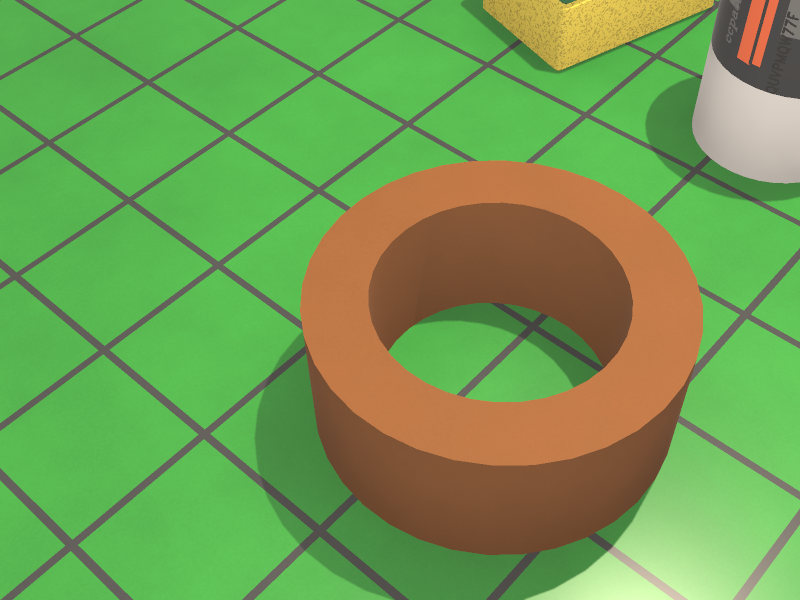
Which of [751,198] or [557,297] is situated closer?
[557,297]

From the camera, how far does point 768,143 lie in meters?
0.390

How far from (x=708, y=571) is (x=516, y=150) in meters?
0.185

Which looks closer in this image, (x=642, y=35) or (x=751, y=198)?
(x=751, y=198)

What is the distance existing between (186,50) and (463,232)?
7.57 inches

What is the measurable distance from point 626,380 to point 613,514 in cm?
4.6

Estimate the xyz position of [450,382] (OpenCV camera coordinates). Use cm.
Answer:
(1.6, 2.7, 34.6)

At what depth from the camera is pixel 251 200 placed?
40.4cm

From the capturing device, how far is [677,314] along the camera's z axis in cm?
30.0

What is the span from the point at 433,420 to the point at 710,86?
19.6 centimetres

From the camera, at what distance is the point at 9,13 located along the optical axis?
1.602 feet

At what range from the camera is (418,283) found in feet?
1.140

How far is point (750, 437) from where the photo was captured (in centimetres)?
32.9

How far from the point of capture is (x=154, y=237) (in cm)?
39.2

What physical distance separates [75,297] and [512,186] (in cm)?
15.8

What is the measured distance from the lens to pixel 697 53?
457 millimetres

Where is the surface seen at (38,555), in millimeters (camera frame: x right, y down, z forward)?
(-105, 74, 308)

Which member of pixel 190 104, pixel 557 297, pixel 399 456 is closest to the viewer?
pixel 399 456

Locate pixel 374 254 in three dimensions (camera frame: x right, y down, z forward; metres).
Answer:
(-0.008, -0.014, 0.318)

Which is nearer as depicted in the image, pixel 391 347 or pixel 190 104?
pixel 391 347

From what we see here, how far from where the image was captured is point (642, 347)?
0.292 metres

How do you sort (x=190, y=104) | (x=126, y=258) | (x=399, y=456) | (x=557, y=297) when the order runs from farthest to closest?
1. (x=190, y=104)
2. (x=126, y=258)
3. (x=557, y=297)
4. (x=399, y=456)

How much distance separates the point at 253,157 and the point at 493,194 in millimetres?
125
